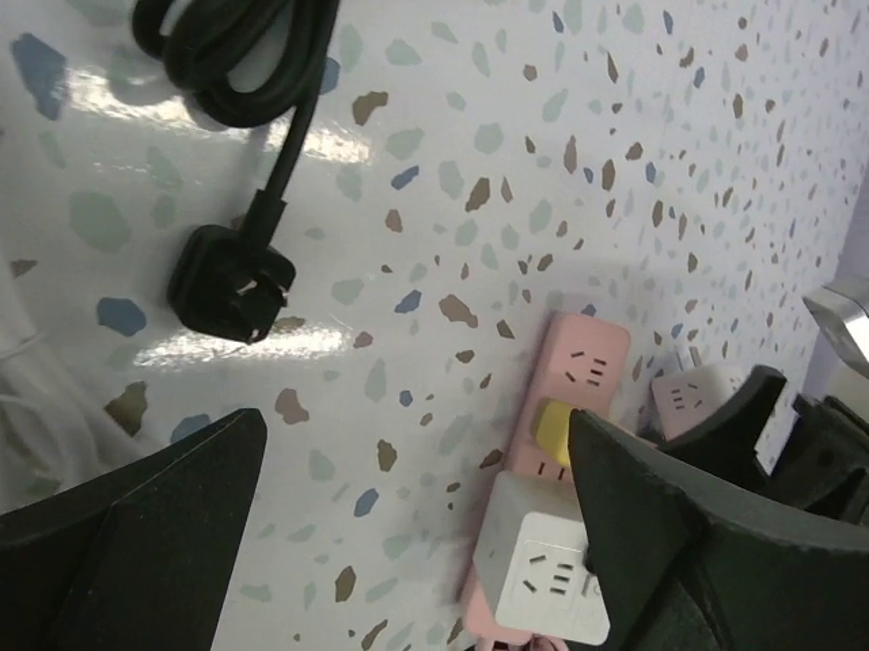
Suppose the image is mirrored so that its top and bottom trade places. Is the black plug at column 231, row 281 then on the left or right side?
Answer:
left
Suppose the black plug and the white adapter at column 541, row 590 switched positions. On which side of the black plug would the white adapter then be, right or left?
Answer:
left
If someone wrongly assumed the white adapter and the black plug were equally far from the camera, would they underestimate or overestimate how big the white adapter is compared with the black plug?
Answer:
underestimate
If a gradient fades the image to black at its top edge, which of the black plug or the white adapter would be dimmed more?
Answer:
the black plug
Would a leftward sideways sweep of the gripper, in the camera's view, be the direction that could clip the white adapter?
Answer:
no
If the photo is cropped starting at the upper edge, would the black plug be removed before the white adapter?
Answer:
yes
